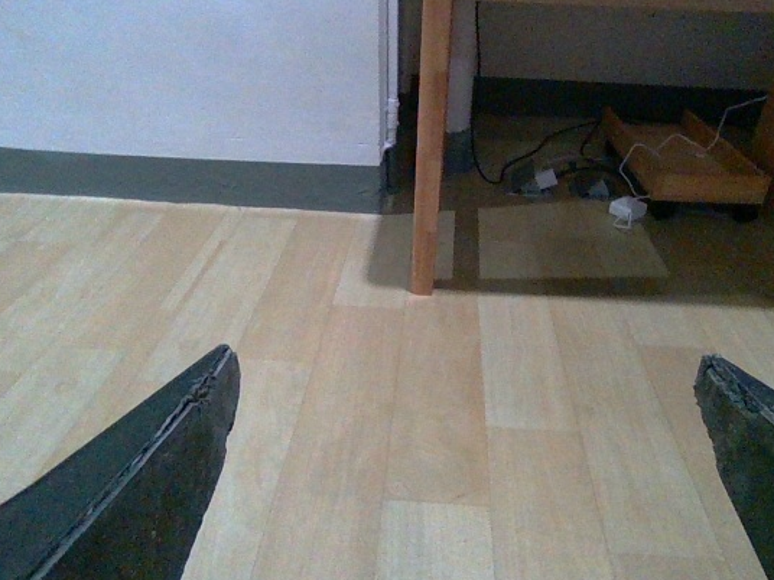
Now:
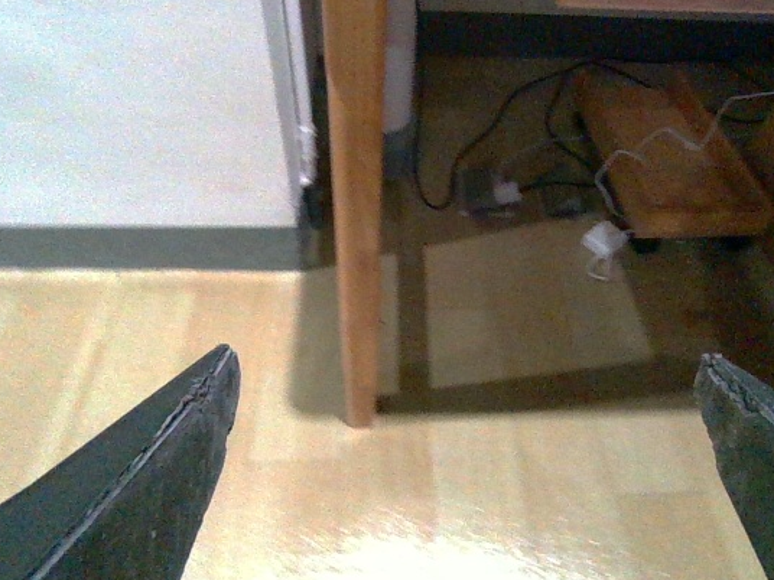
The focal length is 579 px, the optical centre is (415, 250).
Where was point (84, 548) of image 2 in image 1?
on the gripper
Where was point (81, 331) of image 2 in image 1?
hidden
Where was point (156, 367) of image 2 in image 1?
hidden
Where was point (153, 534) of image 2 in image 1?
on the gripper
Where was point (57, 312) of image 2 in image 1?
hidden
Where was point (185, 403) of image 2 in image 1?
on the gripper
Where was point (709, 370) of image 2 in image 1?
on the gripper
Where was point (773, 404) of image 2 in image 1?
on the gripper
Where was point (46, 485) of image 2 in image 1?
on the gripper
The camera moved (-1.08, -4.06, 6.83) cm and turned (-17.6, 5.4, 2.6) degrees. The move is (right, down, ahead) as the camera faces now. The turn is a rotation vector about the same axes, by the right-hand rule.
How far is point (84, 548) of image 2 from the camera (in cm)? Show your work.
Same point in image 1: it moves with the camera, so can't triangulate
Depth by eye ≈ 6.2 cm
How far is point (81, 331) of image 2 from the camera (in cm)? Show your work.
Same point in image 1: hidden, so can't triangulate
Depth by eye ≈ 88.7 cm
